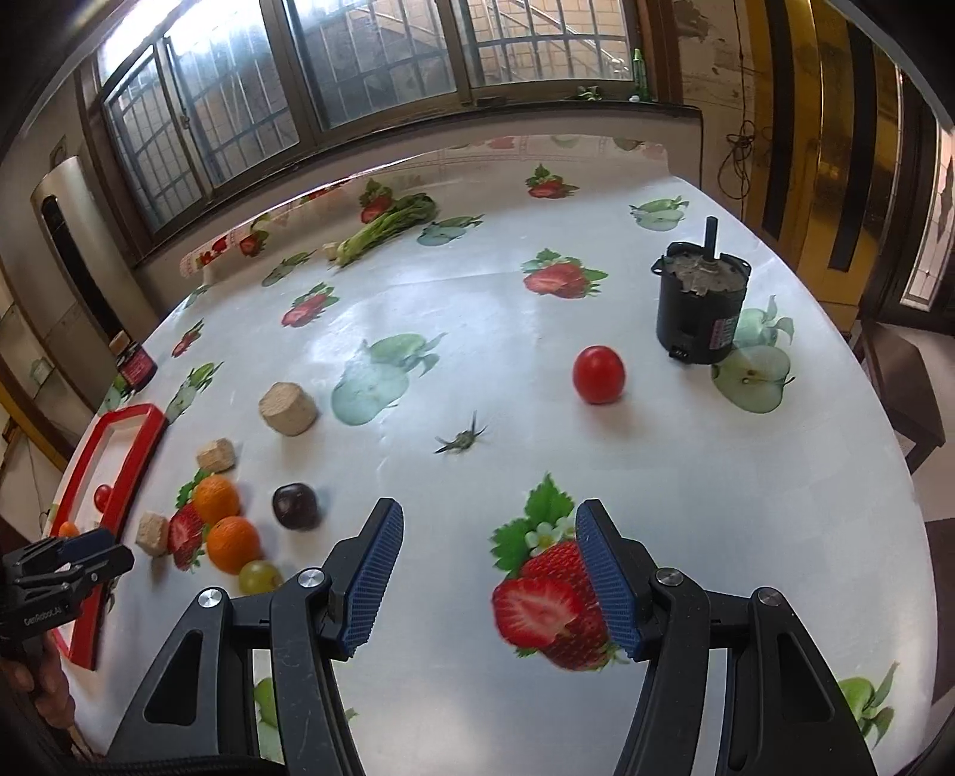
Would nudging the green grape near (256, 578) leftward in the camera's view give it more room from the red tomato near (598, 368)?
yes

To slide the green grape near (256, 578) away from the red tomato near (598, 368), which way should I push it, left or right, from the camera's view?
left

